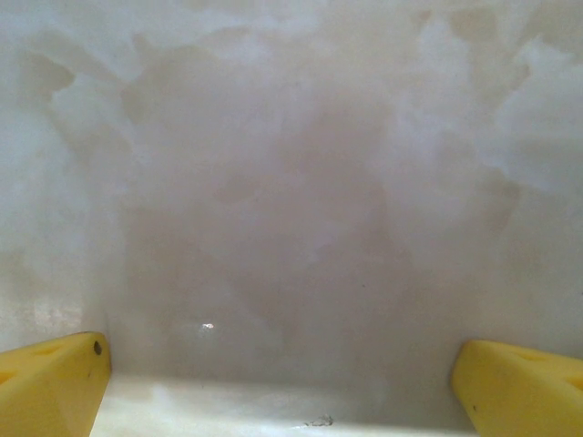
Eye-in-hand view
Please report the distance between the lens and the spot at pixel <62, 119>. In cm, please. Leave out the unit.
8.5
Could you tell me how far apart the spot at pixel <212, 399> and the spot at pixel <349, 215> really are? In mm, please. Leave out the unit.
61
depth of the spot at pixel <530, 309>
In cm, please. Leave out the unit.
8.7
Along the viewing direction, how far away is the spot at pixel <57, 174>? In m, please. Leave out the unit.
0.087
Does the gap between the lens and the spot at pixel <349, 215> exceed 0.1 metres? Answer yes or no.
No
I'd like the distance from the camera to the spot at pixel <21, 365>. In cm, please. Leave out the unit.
7.1
